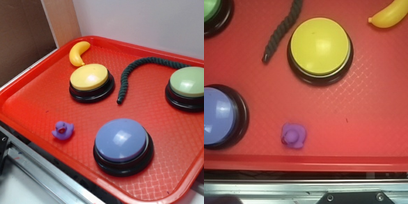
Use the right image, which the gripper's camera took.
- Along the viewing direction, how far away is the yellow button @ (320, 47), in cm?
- Looks like 29 cm.
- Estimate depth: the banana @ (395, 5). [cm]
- It's roughly 32 cm from the lens.
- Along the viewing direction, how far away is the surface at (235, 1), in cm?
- The depth is 35 cm.
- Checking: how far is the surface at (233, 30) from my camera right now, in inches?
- About 14 in.
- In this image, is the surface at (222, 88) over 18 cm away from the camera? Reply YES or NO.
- YES
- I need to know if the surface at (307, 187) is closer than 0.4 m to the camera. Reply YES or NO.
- YES
